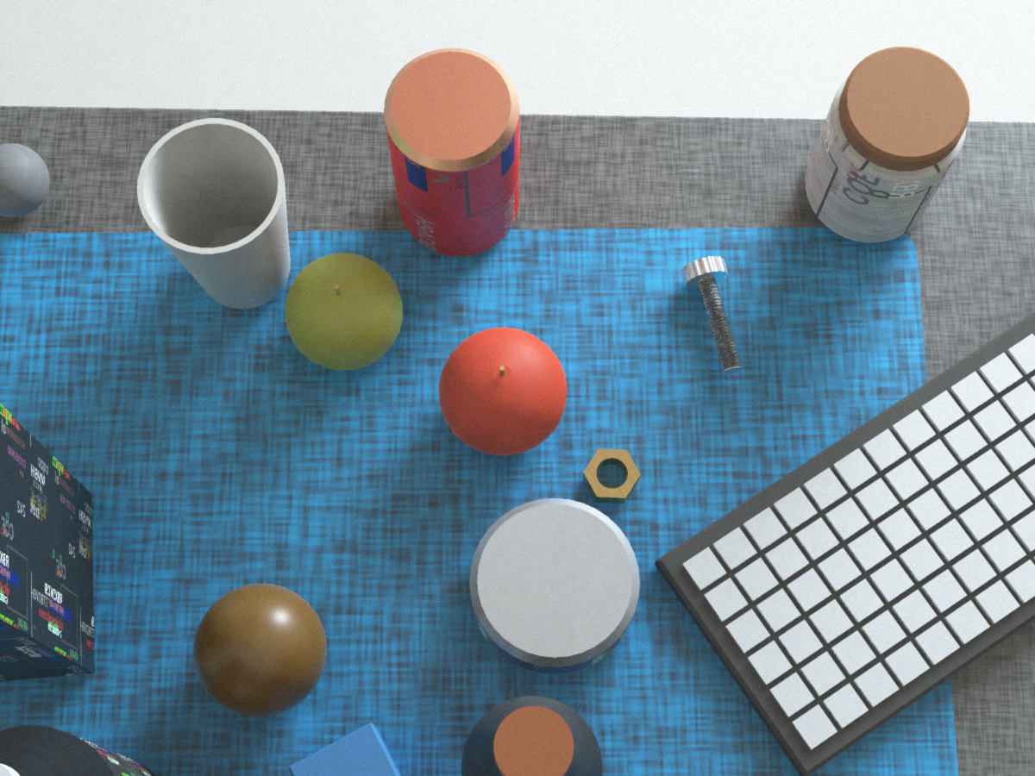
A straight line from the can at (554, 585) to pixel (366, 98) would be 1224 millimetres long.
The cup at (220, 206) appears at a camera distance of 936 millimetres.
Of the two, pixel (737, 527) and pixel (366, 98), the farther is pixel (366, 98).
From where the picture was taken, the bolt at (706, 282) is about 937 millimetres away.
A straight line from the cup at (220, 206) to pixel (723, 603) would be 337 millimetres long.
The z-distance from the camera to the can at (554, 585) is 871 millimetres.
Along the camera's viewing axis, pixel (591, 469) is 910 millimetres out.
